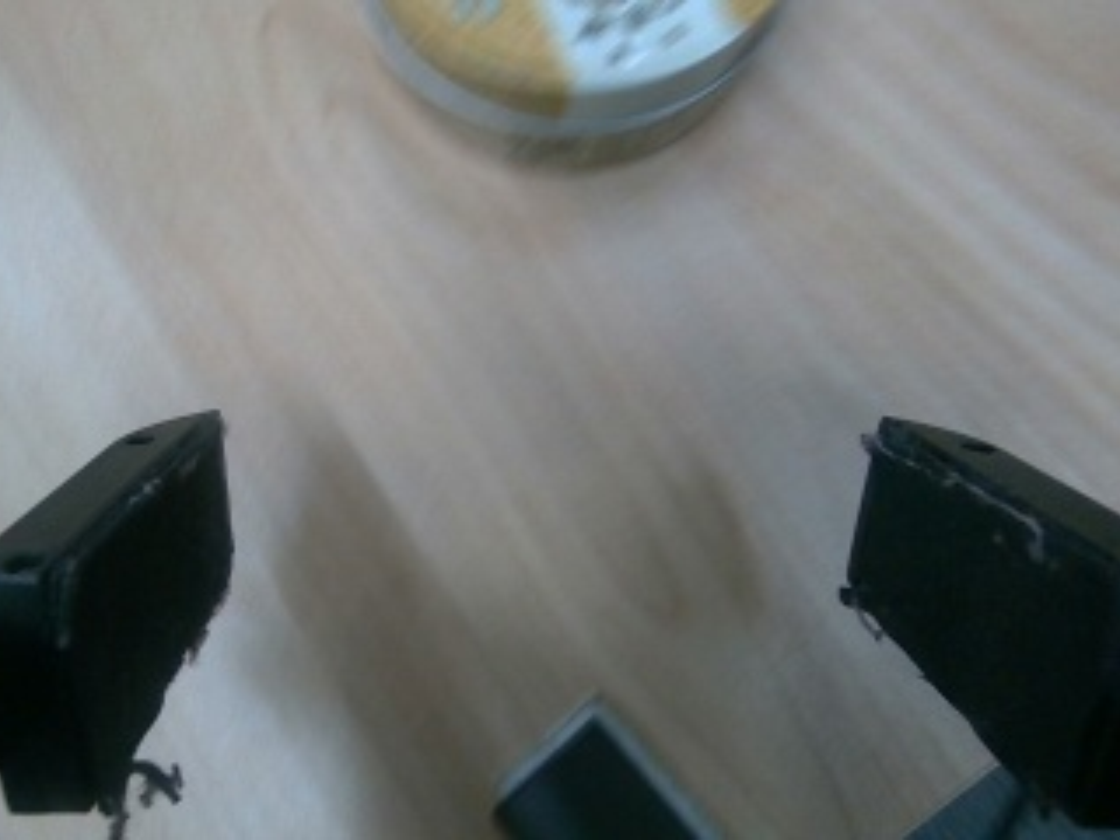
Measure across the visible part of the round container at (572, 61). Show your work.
True span ≈ 5.3 cm
Opposite edges: (397, 80), (729, 80)
Apparent span = 729 − 397 = 332 px
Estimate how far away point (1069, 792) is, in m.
0.064
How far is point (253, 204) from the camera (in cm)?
13.0
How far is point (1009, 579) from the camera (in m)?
0.070
